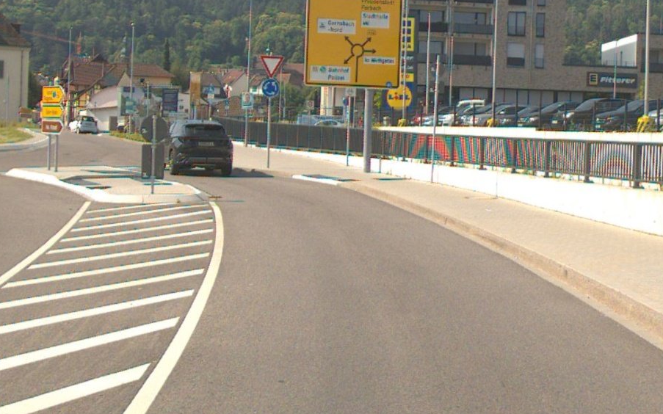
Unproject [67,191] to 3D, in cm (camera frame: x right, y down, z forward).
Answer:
(-645, -38, 2957)

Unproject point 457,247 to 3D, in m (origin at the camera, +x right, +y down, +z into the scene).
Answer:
(1.81, 0.56, 17.01)

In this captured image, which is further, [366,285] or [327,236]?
[327,236]

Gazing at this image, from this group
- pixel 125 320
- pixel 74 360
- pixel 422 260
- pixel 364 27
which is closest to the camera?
pixel 74 360

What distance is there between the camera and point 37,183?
32048 millimetres

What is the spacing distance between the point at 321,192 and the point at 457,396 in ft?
72.0

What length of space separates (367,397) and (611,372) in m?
1.83

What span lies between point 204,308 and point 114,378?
9.81 feet

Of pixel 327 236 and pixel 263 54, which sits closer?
pixel 327 236

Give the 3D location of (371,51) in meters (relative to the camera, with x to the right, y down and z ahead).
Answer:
(1.30, -4.82, 38.20)

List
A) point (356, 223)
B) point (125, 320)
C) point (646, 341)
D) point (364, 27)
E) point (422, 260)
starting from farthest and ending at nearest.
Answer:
point (364, 27) → point (356, 223) → point (422, 260) → point (125, 320) → point (646, 341)

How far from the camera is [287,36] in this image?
39976 mm

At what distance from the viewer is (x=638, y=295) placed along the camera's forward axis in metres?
11.1

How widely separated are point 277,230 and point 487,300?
332 inches

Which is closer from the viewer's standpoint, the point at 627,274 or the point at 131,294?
the point at 131,294

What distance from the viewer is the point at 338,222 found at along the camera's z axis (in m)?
21.3

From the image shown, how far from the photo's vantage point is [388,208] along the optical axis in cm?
2439

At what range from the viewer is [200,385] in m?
7.54

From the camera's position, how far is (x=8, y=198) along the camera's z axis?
2711 cm

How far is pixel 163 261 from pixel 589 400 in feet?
28.7

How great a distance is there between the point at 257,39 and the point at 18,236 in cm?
2269

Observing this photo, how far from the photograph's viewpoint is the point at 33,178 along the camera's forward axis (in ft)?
112

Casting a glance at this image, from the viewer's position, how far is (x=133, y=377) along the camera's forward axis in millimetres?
7767
